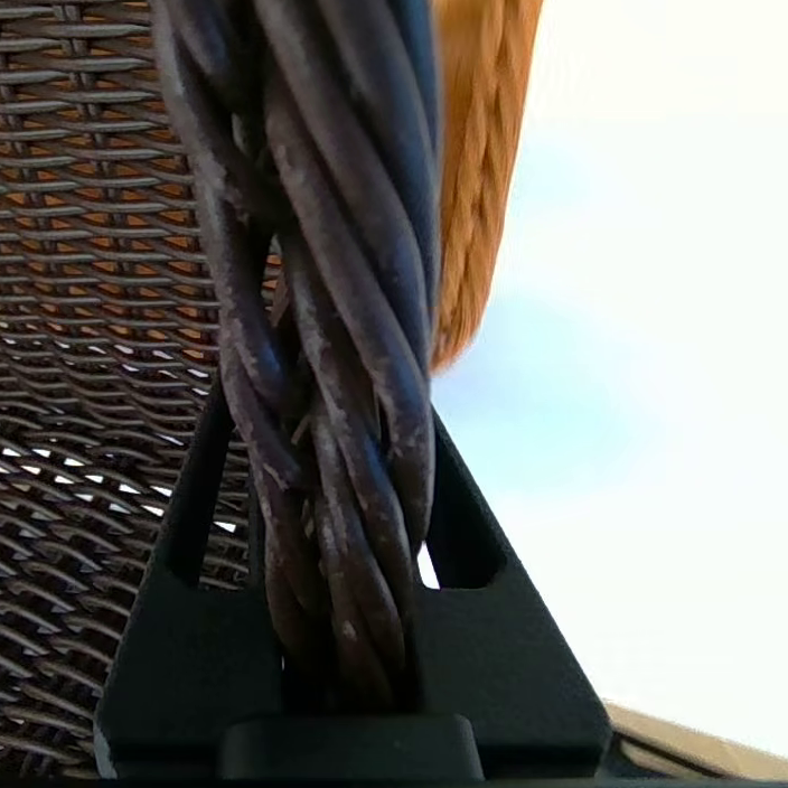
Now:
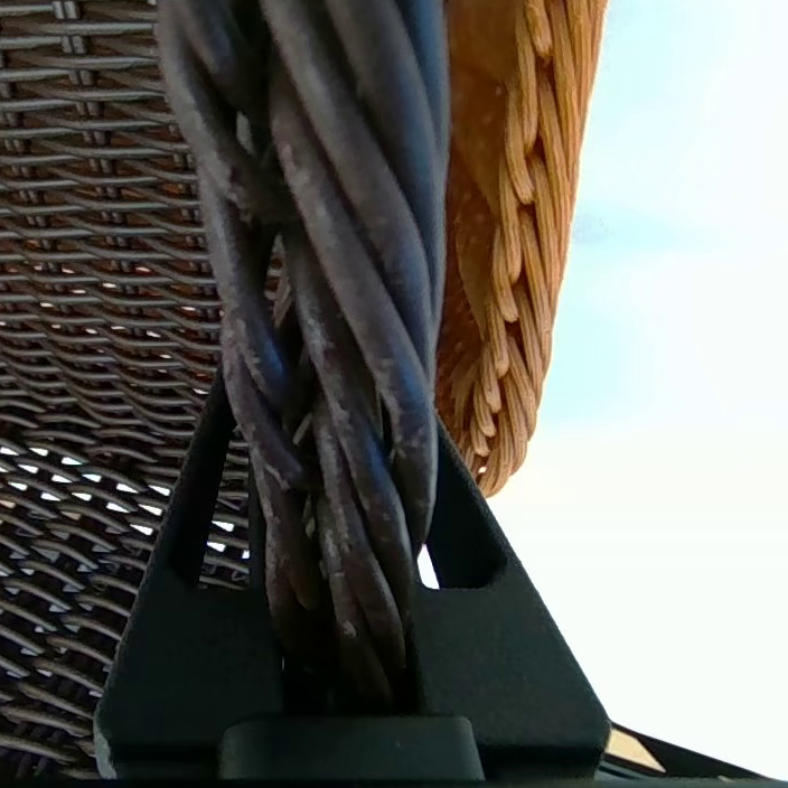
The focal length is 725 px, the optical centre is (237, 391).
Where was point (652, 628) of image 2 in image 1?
[559, 607]
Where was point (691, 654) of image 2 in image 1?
[592, 632]
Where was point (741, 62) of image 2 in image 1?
[626, 101]
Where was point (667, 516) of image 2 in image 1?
[572, 495]
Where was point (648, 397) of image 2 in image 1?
[557, 383]
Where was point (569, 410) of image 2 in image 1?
[491, 394]
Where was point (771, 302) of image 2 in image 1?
[652, 299]
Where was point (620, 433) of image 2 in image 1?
[534, 416]
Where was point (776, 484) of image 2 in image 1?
[659, 462]
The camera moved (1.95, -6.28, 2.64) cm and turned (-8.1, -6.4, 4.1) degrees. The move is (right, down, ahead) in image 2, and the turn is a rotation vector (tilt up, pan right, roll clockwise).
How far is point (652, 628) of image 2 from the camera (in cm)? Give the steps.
Same point in image 1: (559, 607)
Lens distortion: small
Without the rotation = (559, 607) rotated by (8.1, 6.4, -4.1) degrees = (662, 482)
Disparity in y = 482 - 628 = -146 px
Pixels from centre = 482 - 391 = 91 px
Depth = (focal length · move down - pixels from centre · move ahead) / disparity = (725 · (-6.28) - 91 · 2.64) / (-146) = (-4553 - 240.24) / (-146) = -4793.24 / (-146) = 32.8 cm
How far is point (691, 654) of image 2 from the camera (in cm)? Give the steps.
Same point in image 1: (592, 632)
Lens distortion: small
Without the rotation = (592, 632) rotated by (8.1, 6.4, -4.1) degrees = (697, 505)
Disparity in y = 505 - 654 = -149 px
Pixels from centre = 505 - 391 = 114 px
Depth = (focal length · move down - pixels from centre · move ahead) / disparity = (725 · (-6.28) - 114 · 2.64) / (-149) = (-4553 - 300.96) / (-149) = -4853.96 / (-149) = 32.6 cm
